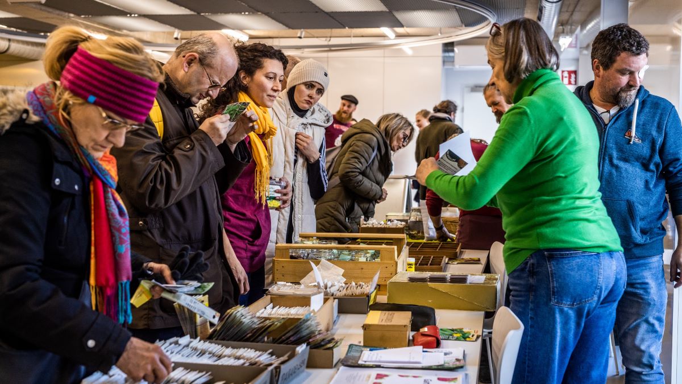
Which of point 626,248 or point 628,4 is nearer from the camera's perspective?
point 626,248

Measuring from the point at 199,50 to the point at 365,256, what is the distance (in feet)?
3.51

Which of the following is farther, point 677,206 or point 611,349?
point 611,349

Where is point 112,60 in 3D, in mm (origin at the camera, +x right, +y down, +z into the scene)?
(-451, -261, 1305)

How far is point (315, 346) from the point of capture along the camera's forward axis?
67.7 inches

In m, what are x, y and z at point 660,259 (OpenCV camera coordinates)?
(1.31, 0.27, 2.70)

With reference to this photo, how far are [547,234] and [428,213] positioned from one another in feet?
7.25

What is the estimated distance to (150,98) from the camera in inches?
54.4

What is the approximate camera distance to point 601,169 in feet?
8.61

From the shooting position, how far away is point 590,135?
1.97 metres

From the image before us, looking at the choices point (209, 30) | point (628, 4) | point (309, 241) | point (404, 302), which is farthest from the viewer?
point (209, 30)

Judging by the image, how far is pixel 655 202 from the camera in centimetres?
264

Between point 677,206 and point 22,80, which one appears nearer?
point 677,206

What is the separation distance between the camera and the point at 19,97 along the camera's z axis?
130 centimetres

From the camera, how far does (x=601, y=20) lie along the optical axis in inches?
198

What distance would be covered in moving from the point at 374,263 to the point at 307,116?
110 cm

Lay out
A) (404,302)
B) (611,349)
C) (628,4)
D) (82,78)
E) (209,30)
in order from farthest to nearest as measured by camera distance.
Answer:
(209,30)
(628,4)
(611,349)
(404,302)
(82,78)

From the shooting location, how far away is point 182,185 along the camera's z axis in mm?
2010

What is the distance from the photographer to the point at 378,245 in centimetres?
293

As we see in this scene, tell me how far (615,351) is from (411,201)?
12.5 ft

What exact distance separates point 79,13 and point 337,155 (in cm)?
596

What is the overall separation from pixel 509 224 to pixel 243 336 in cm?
88

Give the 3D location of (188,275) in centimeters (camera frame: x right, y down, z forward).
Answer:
(-38, 21, 163)
